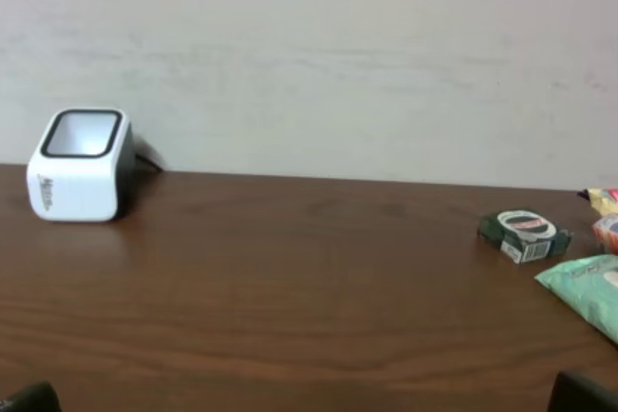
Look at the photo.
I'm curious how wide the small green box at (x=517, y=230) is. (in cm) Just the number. 7.5
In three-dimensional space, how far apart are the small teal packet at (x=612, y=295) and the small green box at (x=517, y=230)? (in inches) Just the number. 4.3
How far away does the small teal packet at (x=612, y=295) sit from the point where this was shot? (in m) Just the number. 0.374
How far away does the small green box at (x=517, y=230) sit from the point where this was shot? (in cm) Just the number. 46.3
